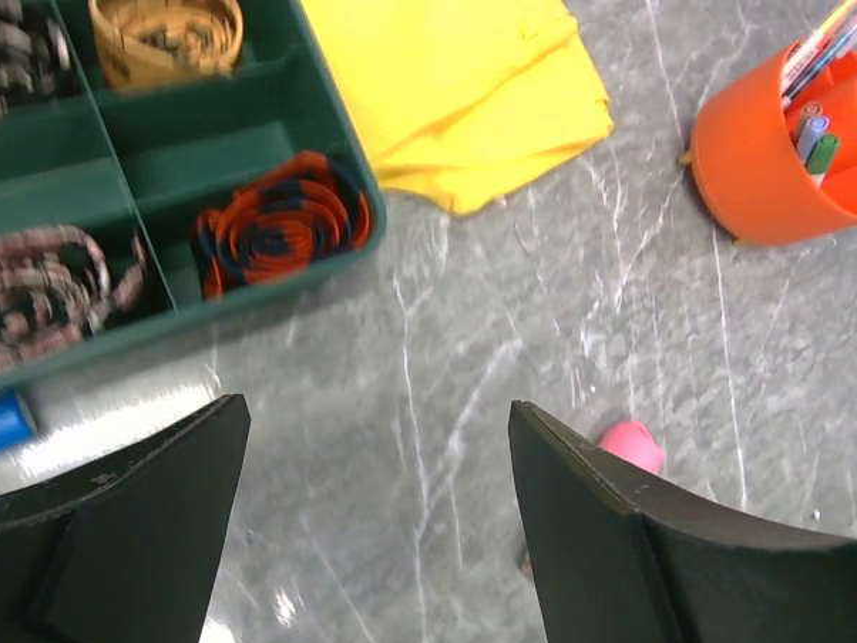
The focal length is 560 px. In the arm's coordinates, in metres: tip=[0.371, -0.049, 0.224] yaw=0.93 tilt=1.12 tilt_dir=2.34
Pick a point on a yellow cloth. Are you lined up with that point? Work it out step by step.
Yellow cloth: at (473, 96)
Going straight down, the gripper lands at: (287, 440)
Error right in the image: about 0.113 m
Error up in the image: about 0.241 m
Image right, in the arm's axes = (cos(yaw), sin(yaw)) = (cos(0.93), sin(0.93)) = (0.598, 0.802)
Image up, in the arm's axes = (-sin(yaw), cos(yaw)) = (-0.802, 0.598)
Move = error right * image right + error up * image up = 0.113 * (0.598, 0.802) + 0.241 * (-0.802, 0.598) = (-0.126, 0.235) m
Target = tip + move = (0.371, -0.049) + (-0.126, 0.235) = (0.245, 0.186) m
Length of the move = sqrt((-0.126)^2 + 0.235^2) = 0.267 m
Lined up (within 0.02 m)? 0.267 >= 0.02, so no
